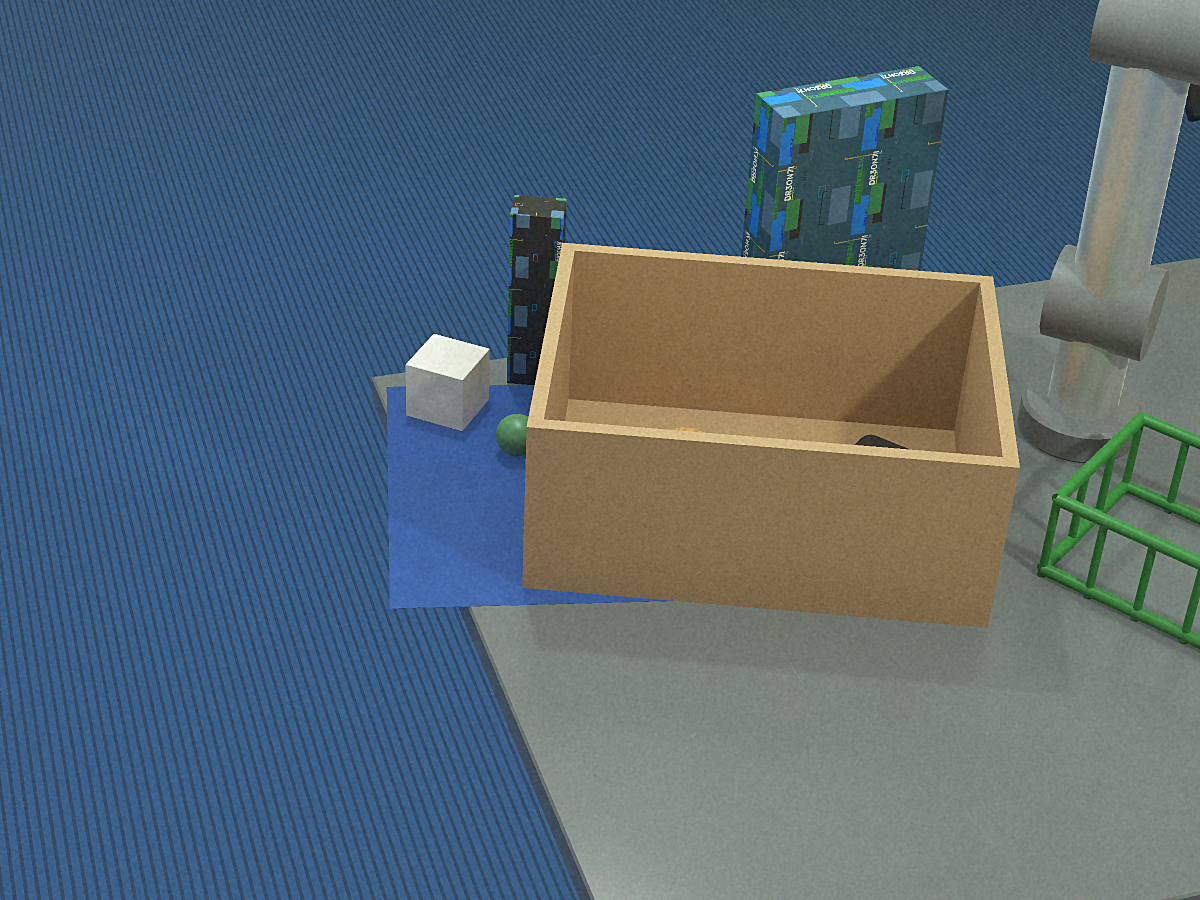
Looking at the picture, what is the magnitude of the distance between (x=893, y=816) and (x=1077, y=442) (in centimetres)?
52.0

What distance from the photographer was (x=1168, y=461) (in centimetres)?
197.2

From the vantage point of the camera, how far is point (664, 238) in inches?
151.53

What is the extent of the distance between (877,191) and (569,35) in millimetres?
2674

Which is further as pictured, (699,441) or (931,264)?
(931,264)

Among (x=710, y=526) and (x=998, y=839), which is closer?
(x=998, y=839)

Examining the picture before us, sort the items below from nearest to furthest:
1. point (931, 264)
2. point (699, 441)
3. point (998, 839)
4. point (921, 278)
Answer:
1. point (998, 839)
2. point (699, 441)
3. point (921, 278)
4. point (931, 264)

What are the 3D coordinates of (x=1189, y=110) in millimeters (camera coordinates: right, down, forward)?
(633, -365, 2214)

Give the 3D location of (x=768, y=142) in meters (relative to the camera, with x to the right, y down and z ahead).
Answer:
(0.158, -0.287, 1.927)

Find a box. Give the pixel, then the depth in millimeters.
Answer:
(845, 170), 1955 millimeters

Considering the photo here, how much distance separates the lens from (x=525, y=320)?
6.516 feet

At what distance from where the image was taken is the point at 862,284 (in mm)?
1906

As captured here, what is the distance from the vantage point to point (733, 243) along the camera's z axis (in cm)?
384.5

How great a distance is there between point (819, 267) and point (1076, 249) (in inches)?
9.45

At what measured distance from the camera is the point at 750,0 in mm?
4750

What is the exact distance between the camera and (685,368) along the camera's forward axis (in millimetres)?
1976

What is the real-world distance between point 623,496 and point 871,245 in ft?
1.521

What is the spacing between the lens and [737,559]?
5.710 ft
